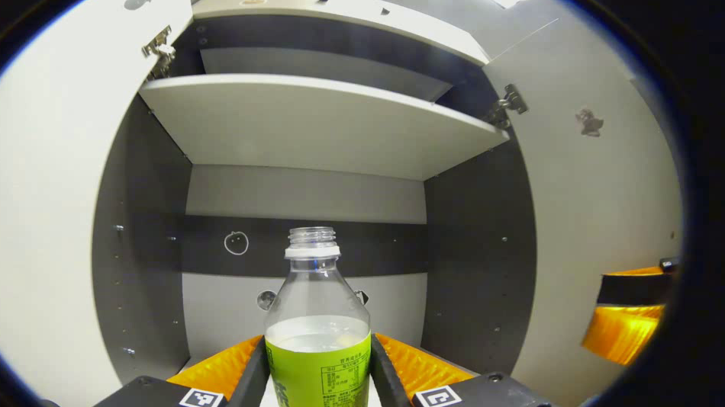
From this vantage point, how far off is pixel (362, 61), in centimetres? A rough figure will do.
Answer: 36
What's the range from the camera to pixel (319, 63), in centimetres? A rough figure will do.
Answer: 36
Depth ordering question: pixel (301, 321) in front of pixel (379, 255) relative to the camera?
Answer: Yes.
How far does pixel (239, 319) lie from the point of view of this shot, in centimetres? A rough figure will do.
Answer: 36
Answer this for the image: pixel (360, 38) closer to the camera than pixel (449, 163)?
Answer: Yes.
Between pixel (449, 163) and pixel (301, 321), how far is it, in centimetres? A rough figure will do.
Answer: 42
